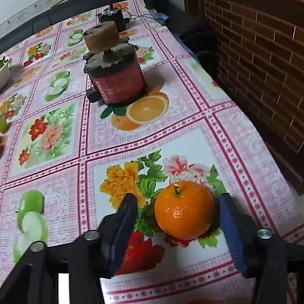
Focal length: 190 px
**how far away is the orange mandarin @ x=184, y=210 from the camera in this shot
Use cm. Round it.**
10

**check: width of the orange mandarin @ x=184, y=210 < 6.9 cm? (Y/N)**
Y

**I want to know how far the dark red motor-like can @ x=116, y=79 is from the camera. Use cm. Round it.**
18

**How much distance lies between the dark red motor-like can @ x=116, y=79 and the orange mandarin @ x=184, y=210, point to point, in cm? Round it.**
15

